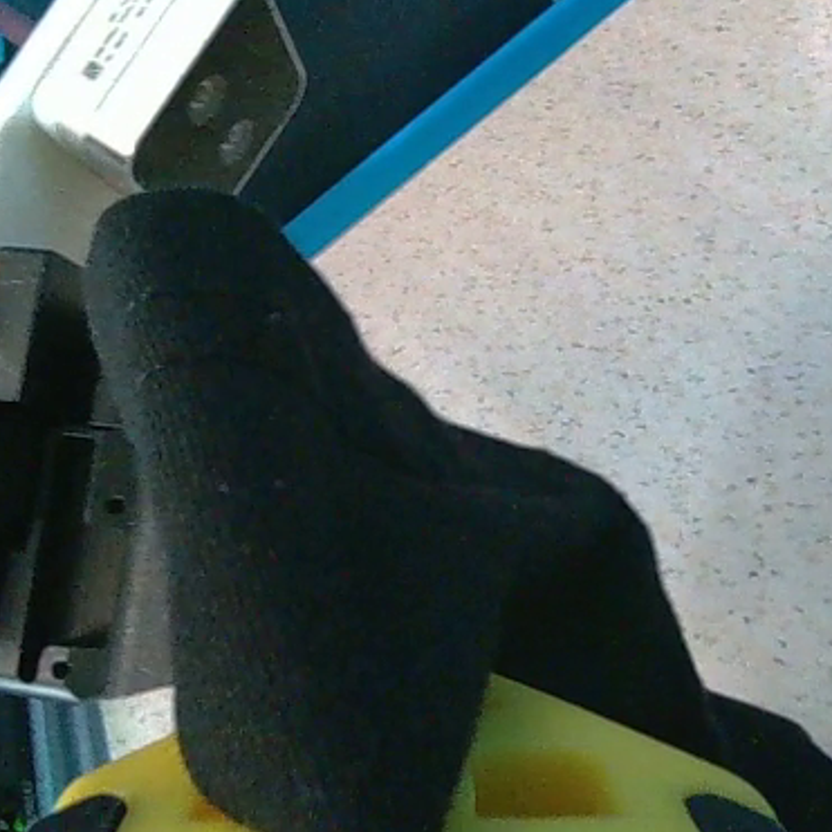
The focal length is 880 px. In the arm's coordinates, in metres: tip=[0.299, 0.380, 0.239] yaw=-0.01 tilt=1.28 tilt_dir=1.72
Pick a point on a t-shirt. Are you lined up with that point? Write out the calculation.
T-shirt: pixel (317, 568)
Where the gripper would land if it went straight down: (402, 700)
Gap right in the image ≈ 0.010 m, ignoring height (the point only appears left of the landing spot because of the viewpoint)
Gap up in the image ≈ -0.005 m, ignoring height (the point only appears above the landing spot because of the viewpoint)
Image right, in the arm's axes = (cos(yaw), sin(yaw)) = (cos(-0.01), sin(-0.01)) = (1.000, -0.010)
Image up, in the arm's axes = (-sin(yaw), cos(yaw)) = (0.010, 1.000)
Move = gap right × image right + gap up × image up = 0.010 × (1.000, -0.010) + (-0.005) × (0.010, 1.000) = (0.010, -0.005) m
Goal = tip + move = (0.299, 0.380) + (0.010, -0.005) = (0.309, 0.375) m
Distance to move = √(0.010² + (-0.005)²) = 0.011 m
Lined up (within 0.02 m)? 0.011 < 0.02, so yes
